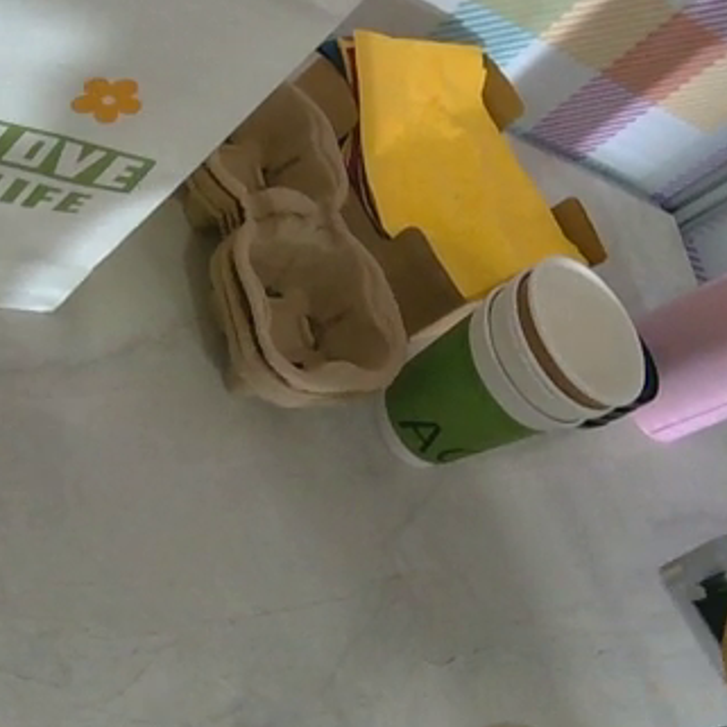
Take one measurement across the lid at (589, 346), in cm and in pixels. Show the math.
Actual size ≈ 8.6 cm
Edge pixels: (559, 257), (609, 405)
Size in the image = sqrt((609 - 559)^2 + (405 - 257)^2) = 156 px
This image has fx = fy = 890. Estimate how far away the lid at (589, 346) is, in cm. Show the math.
Depth = focal length * actual size / size in the image = 890 * 8.6 / 156 = 49.1 cm
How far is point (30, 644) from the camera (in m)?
0.374
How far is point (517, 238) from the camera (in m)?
0.670
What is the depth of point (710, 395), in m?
0.683
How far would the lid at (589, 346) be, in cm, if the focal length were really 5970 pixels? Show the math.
Depth = focal length * actual size / size in the image = 5970 * 8.6 / 156 = 329.1 cm
